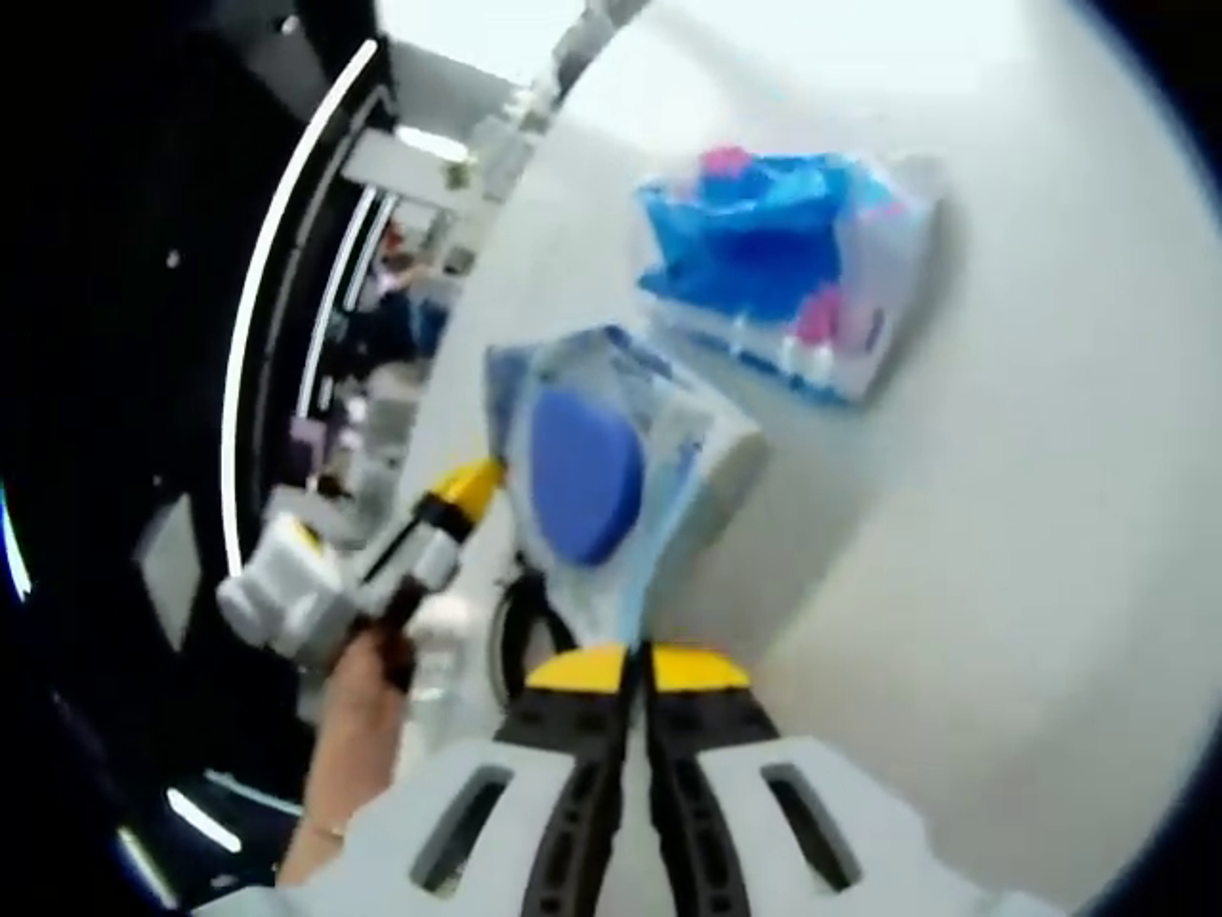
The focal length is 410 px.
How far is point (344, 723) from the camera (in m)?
0.147
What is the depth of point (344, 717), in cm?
14.8
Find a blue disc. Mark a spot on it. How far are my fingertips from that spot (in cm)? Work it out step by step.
Where the fingertips would meet: at (662, 630), depth ≈ 12.8 cm
Blue disc: at (587, 459), depth ≈ 16.2 cm
Forward = object depth − fingertip depth = 16.2 − 12.8 = 3.4 cm
Right of the fingertips ≈ -2.8 cm
Down from the fingertips ≈ -5.8 cm
Total distance = √(forward² + right² + down²) = √(3.4² + (-2.8)² + (-5.8)²) = 7.3 cm
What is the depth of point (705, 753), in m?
0.059
